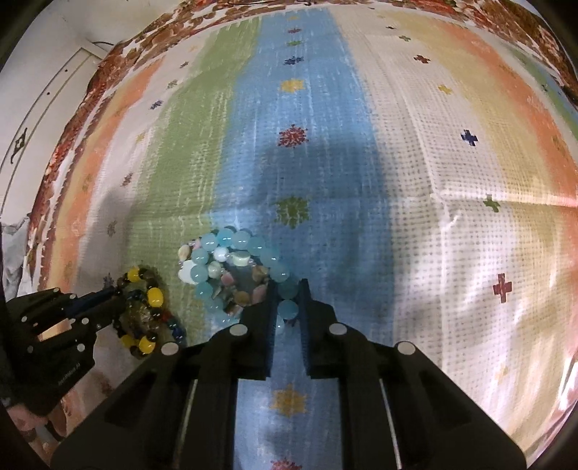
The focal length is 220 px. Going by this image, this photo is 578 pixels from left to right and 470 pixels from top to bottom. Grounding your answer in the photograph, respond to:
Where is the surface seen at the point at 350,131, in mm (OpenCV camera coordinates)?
(44, -72, 140)

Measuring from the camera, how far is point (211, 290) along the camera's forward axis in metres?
0.132

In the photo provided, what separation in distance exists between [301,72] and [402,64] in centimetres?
10.6

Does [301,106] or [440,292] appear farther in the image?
[301,106]

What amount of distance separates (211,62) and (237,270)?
0.963 feet

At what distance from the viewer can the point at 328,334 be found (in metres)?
0.075

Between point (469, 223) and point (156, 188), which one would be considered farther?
point (156, 188)

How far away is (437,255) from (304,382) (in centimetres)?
10.4

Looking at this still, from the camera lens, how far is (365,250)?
11.8 centimetres

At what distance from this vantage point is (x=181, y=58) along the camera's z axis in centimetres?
27.2

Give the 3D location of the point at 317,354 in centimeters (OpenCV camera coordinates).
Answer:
(1.0, 4.2, 6.9)

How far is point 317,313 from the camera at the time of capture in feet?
0.296

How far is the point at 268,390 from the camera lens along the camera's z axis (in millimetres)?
107

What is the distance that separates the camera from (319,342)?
0.074 metres

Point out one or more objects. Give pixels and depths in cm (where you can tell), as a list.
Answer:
- light blue bead bracelet (249, 250)
- pale stone-chip bracelet (238, 286)
- yellow bracelet (145, 307)
- striped woven tablecloth (361, 145): 13.5 cm

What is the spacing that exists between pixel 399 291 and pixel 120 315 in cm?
21.7

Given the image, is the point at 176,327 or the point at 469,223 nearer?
the point at 469,223

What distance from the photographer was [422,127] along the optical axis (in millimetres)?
129
